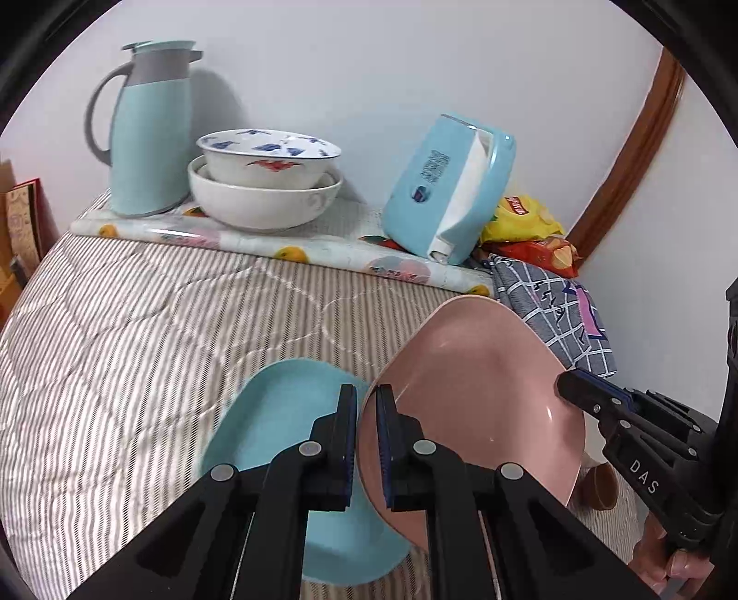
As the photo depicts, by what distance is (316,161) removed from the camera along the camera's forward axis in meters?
0.257

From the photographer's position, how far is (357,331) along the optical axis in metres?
0.277

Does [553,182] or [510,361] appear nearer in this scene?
[510,361]

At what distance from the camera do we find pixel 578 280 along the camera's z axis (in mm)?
561

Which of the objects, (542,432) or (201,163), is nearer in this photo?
(542,432)

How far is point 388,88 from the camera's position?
315 millimetres

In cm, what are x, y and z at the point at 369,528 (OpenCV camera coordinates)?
(0.3, 14.4, 15.8)

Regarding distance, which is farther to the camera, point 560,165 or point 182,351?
point 560,165

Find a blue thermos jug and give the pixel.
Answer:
(148,129)

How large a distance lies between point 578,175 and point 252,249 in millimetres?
650

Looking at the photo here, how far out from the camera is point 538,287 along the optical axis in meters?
0.351

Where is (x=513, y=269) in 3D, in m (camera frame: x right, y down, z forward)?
(0.198, -0.069, 0.337)

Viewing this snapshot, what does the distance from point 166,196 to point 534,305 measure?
497 mm

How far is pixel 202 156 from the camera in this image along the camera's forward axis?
267 millimetres

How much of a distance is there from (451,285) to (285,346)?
221mm

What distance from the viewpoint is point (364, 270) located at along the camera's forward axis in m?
0.319

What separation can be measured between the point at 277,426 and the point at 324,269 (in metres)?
0.190

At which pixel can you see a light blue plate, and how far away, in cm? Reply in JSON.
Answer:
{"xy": [286, 416], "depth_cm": 18.6}

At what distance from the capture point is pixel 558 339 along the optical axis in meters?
0.289
